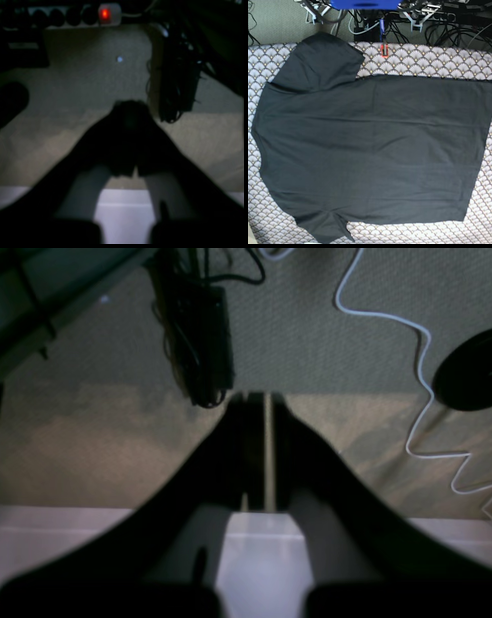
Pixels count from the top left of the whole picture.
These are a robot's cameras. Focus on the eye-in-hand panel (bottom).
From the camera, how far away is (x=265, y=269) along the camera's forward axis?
0.484 metres

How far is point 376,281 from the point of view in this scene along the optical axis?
48.8 cm

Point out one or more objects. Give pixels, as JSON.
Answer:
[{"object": "white cable", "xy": [419, 376]}]

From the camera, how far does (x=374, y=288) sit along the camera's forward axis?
1.628 feet

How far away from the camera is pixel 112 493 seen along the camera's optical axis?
3.135ft

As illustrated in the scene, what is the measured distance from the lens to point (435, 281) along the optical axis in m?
0.483

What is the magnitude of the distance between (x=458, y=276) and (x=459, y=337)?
128 millimetres

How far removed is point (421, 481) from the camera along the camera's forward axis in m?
0.867

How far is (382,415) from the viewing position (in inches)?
27.23

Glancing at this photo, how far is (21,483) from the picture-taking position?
940 millimetres

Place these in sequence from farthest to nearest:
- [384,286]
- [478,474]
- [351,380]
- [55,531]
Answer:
[55,531] → [478,474] → [351,380] → [384,286]

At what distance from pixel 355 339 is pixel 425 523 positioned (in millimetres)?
819

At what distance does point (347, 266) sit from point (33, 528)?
1249 millimetres

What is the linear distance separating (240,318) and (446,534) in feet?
3.401

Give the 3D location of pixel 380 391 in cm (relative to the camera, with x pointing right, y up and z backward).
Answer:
(32.1, 9.7, -64.7)

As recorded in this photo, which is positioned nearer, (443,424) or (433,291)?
(433,291)

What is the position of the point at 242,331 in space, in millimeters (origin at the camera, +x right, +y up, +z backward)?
(-5, 202, -561)

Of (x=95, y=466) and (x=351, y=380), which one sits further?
(x=95, y=466)
